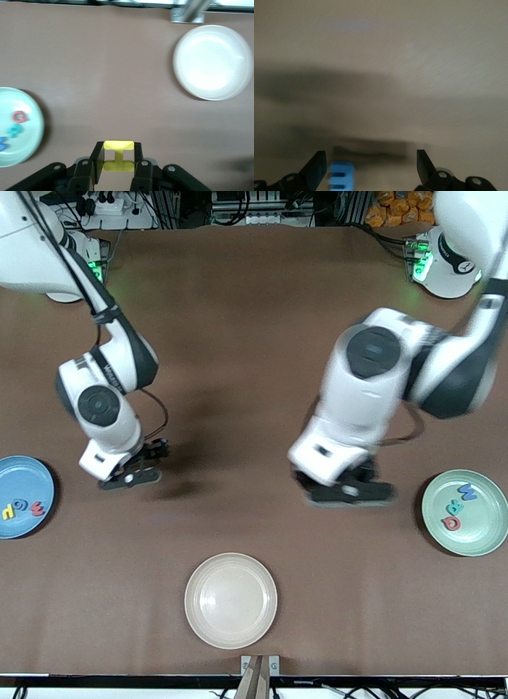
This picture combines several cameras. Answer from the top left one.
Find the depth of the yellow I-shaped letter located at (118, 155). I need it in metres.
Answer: 0.148 metres
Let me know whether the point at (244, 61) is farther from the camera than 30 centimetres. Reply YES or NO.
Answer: YES
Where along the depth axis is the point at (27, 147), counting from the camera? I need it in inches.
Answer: 15.5 inches
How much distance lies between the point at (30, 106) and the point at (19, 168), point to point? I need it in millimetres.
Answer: 165 millimetres
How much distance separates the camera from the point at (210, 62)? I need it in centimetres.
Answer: 41.6 centimetres
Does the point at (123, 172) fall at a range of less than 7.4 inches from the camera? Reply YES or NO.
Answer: NO
